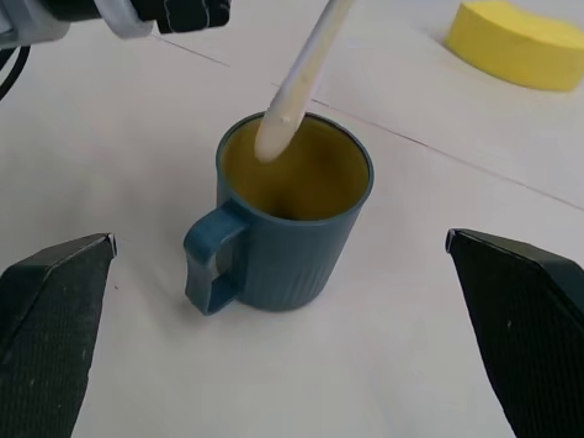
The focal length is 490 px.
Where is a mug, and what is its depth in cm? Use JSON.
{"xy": [274, 236], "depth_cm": 22.0}
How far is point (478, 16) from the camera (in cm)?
46.9
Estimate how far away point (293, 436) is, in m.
0.234
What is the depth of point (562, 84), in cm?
46.7
